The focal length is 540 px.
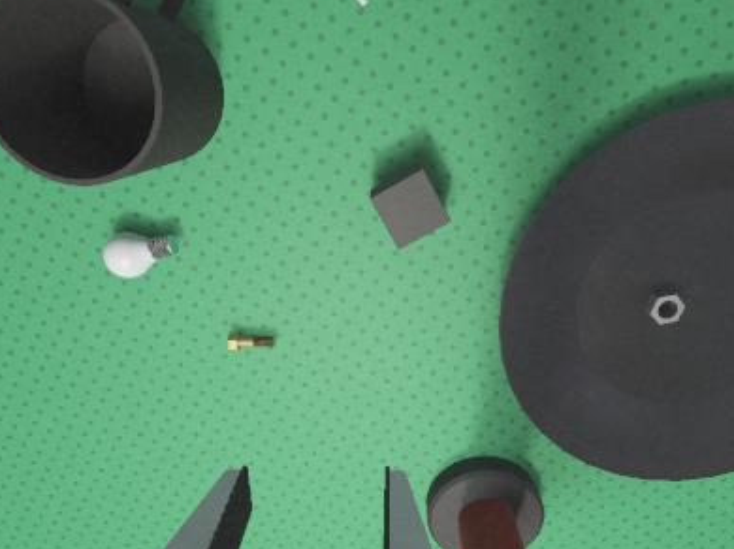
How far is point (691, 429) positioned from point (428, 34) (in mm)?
327

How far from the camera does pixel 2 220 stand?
1.202 ft

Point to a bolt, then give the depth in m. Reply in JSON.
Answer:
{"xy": [249, 341], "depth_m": 0.375}

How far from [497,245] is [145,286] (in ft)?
0.793

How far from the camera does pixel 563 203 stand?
32.8 cm

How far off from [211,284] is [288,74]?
14.7 cm

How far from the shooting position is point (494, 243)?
0.356 m

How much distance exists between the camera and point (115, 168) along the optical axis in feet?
0.977

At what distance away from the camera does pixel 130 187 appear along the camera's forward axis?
0.356m

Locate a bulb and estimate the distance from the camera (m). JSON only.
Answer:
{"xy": [136, 252], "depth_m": 0.343}

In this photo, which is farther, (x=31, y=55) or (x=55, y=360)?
(x=55, y=360)

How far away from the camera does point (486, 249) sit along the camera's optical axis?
358 millimetres

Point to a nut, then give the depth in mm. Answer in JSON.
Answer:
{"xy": [667, 314], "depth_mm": 356}

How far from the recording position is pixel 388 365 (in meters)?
0.387

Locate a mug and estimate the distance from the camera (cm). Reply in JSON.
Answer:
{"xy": [95, 74], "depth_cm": 33.1}

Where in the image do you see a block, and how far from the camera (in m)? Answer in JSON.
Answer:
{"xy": [409, 205], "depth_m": 0.315}

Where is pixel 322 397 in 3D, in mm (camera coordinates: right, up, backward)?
(-33, -92, -398)

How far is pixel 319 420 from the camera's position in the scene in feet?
1.326

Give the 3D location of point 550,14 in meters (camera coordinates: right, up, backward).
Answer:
(0.105, 0.148, -0.314)

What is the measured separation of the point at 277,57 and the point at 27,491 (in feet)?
1.291
